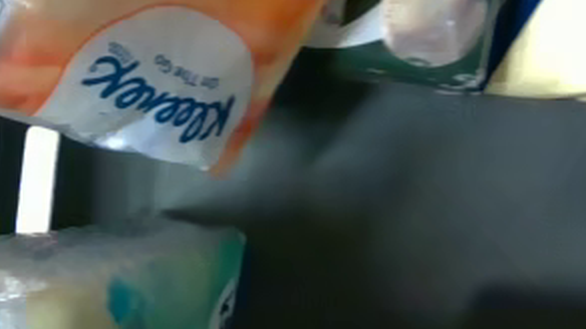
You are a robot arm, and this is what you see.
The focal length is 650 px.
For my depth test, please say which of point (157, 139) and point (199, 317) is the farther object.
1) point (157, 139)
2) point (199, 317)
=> 2
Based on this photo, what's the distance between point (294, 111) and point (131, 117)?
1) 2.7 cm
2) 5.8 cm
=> 2
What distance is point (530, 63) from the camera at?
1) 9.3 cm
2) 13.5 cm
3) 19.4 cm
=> 2
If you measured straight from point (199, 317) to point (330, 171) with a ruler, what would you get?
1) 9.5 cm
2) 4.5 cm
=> 2
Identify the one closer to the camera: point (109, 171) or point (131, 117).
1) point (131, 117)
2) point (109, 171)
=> 1
